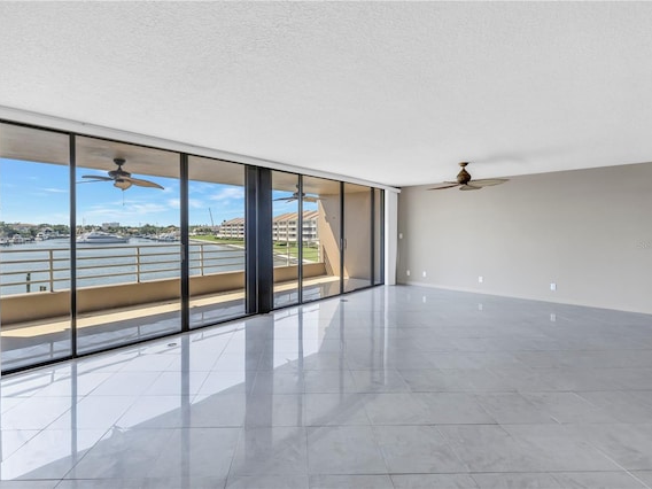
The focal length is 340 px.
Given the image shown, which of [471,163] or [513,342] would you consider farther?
[471,163]

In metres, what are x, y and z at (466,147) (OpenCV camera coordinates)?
(1.81, -1.25, 4.46)

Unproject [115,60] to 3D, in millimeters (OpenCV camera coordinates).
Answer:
(-1323, -1155, 2058)

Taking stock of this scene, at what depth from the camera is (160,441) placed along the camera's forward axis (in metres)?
2.06

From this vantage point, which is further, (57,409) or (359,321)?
(359,321)

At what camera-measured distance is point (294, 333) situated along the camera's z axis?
4.40m

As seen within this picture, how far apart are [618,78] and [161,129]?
155 inches

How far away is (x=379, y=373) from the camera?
3.17 m

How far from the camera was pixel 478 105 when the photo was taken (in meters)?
2.95

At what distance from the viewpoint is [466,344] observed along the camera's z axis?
4.05m

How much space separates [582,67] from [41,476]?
403cm

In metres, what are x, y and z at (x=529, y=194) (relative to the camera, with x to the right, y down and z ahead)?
(3.98, -0.98, 6.81)

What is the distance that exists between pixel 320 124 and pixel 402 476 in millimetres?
2982

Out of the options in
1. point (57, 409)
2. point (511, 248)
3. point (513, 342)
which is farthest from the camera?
point (511, 248)

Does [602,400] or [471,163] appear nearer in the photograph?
[602,400]

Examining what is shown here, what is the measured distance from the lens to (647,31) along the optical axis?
1.90 meters

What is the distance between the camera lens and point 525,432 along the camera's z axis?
227 centimetres

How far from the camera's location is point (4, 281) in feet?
15.6

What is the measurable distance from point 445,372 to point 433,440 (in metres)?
1.16

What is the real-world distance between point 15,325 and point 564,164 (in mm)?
8668

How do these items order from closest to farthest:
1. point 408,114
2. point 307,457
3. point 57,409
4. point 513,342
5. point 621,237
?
point 307,457 → point 57,409 → point 408,114 → point 513,342 → point 621,237

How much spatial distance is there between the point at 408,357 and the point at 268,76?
297 cm

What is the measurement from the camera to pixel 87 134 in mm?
3390
